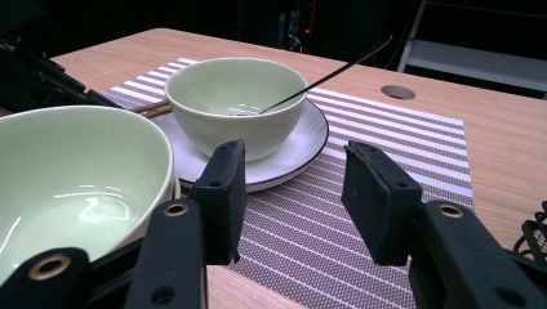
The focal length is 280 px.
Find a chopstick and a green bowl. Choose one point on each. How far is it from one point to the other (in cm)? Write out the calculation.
Chopstick: pixel (152, 110), depth ~ 28.4 cm
Green bowl: pixel (88, 177), depth ~ 18.0 cm
Difference across the image ~ 6.0 cm
Depth difference = 28.4 - 18.0 = 10.4 cm
Straight-line distance = sqrt(difference across the image**2 + depth difference**2) = sqrt(6.0**2 + 10.4**2) = 12.0 cm
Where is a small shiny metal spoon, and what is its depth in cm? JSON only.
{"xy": [385, 41], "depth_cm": 19.5}
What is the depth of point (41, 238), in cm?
15.9
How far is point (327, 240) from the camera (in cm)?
20.5
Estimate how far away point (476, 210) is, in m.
0.233
